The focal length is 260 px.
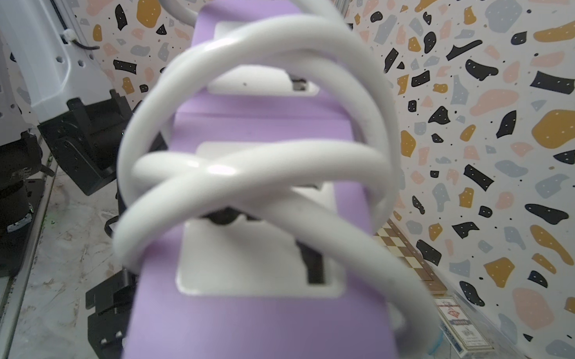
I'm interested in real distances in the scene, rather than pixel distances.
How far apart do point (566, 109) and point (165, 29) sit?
31.61 inches

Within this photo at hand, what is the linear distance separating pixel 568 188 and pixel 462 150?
6.23 inches

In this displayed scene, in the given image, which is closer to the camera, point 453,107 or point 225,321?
point 225,321

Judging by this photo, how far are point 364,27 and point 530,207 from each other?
0.55 metres

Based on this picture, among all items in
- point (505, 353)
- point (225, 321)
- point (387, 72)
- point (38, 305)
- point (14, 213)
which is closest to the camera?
point (225, 321)

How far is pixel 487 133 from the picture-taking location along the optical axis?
21.96 inches

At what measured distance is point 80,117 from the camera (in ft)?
0.71

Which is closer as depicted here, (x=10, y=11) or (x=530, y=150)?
(x=10, y=11)

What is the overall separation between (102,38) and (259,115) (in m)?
0.71

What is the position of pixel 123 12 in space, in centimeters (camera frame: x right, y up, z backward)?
(-38.3, 36.2, -54.5)

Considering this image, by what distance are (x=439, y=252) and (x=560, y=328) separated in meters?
0.19

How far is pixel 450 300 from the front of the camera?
53.3 cm

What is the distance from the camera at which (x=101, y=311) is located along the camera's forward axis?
0.21 metres

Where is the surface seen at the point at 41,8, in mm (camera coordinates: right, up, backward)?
(-211, 137, -192)

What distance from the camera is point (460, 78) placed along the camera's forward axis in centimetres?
58.3

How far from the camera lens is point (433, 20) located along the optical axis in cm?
61.2

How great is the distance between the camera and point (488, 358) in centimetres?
48.1

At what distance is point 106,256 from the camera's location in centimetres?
38.8

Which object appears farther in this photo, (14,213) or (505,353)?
(505,353)

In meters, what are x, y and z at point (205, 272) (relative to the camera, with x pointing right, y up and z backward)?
(-0.016, -0.016, -0.049)

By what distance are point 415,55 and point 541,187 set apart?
1.138ft

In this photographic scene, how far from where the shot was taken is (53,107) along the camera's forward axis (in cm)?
21.5

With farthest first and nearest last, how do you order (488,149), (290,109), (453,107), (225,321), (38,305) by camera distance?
(453,107) → (488,149) → (38,305) → (290,109) → (225,321)
